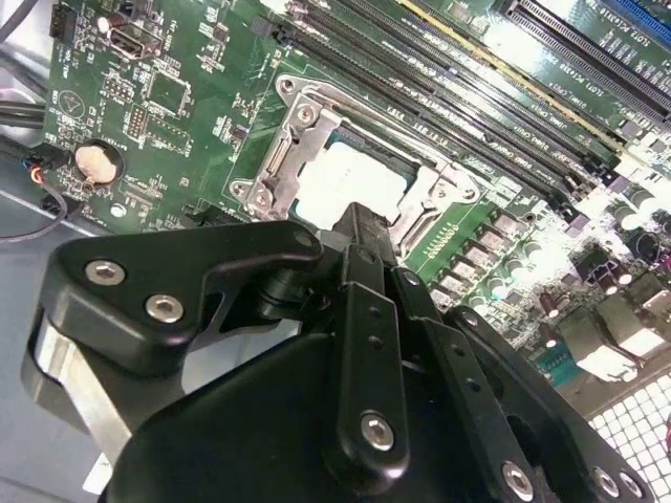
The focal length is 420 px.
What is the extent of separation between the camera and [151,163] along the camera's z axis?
0.673 feet

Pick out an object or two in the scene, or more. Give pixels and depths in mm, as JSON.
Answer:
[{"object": "cpu", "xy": [346, 178], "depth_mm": 189}]

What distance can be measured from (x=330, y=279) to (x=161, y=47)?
13.2 cm

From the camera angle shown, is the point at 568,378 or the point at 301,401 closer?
the point at 301,401

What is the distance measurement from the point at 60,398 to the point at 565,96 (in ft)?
0.632

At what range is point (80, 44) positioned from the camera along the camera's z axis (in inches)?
6.99

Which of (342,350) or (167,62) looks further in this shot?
(167,62)

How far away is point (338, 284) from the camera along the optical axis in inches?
4.26

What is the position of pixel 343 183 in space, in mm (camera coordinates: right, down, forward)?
(4, -30, 191)

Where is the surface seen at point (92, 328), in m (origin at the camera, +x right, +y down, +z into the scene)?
(-0.039, 0.013, 0.067)

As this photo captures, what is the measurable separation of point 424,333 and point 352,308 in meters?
0.020

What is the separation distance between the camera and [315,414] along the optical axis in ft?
0.228

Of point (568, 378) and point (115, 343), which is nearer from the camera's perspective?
point (115, 343)

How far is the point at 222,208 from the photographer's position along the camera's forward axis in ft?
0.703

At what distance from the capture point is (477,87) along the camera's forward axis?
167mm

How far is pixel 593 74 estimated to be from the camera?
0.156 metres

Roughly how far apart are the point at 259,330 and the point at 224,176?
11.8 centimetres

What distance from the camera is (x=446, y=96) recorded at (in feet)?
0.558
